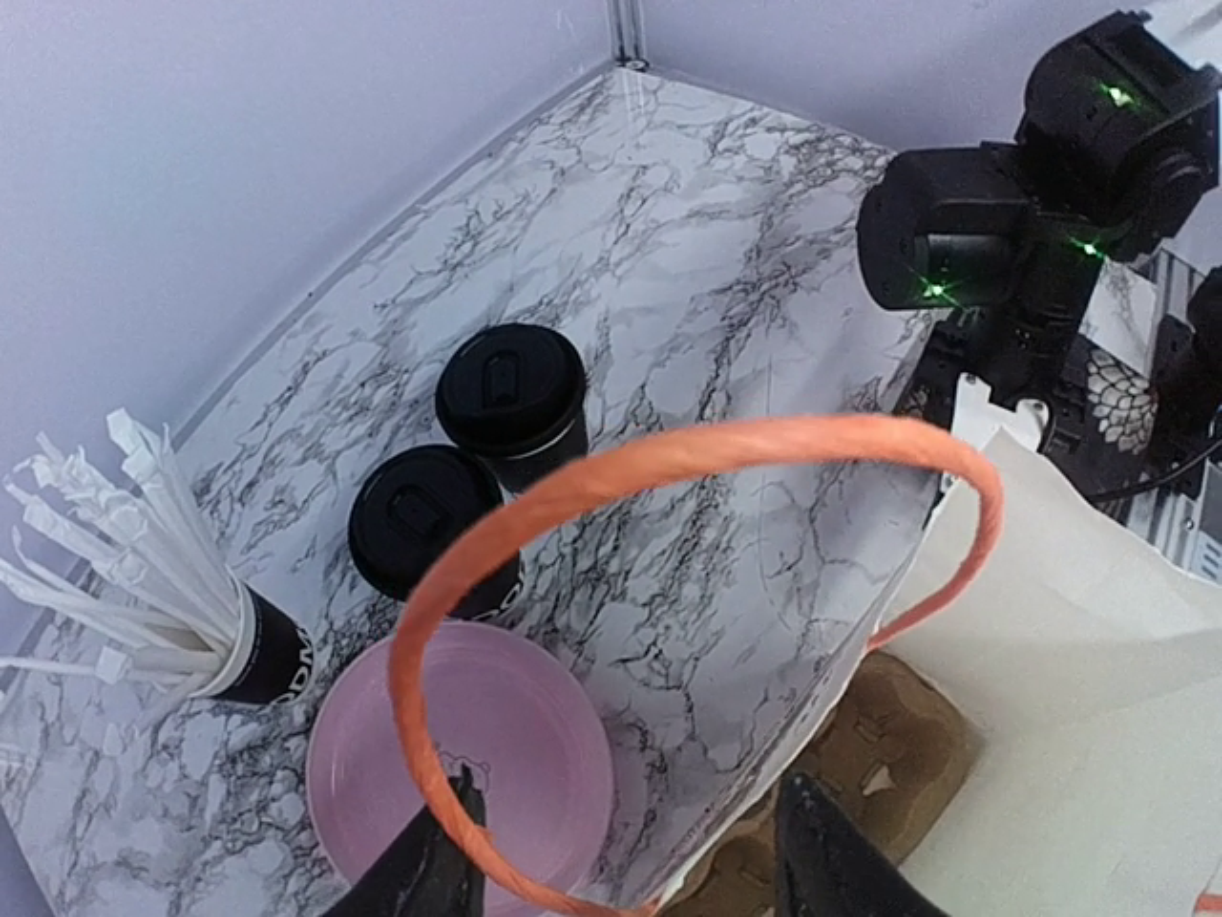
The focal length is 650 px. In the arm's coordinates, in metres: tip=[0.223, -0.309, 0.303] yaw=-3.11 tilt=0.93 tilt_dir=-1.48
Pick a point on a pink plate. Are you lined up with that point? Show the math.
Pink plate: pixel (510, 715)
Going straight down, the gripper lands at: (673, 795)
Error right in the image ≈ -0.099 m
Error up in the image ≈ 0.050 m
Image right, in the arm's axes = (cos(yaw), sin(yaw)) = (cos(-3.11), sin(-3.11)) = (-1.000, -0.032)
Image up, in the arm's axes = (-sin(yaw), cos(yaw)) = (0.032, -1.000)
Move = error right × image right + error up × image up = -0.099 × (-1.000, -0.032) + 0.050 × (0.032, -1.000) = (0.101, -0.047) m
Target = tip + move = (0.223, -0.309) + (0.101, -0.047) = (0.324, -0.356) m
Distance to move = √(0.101² + (-0.047)²) = 0.111 m
Lined up (within 0.02 m)? 0.111 ≥ 0.02, so no
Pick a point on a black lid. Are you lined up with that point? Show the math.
Black lid: pixel (510, 390)
Going straight down, the gripper lands at: (673, 795)
Error right in the image ≈ -0.077 m
Error up in the image ≈ 0.210 m
Image right, in the arm's axes = (cos(yaw), sin(yaw)) = (cos(-3.11), sin(-3.11)) = (-1.000, -0.032)
Image up, in the arm's axes = (-sin(yaw), cos(yaw)) = (0.032, -1.000)
Move = error right × image right + error up × image up = -0.077 × (-1.000, -0.032) + 0.210 × (0.032, -1.000) = (0.084, -0.208) m
Target = tip + move = (0.223, -0.309) + (0.084, -0.208) = (0.307, -0.517) m
Distance to move = √(0.084² + (-0.208)²) = 0.224 m
Lined up (within 0.02 m)? 0.224 ≥ 0.02, so no
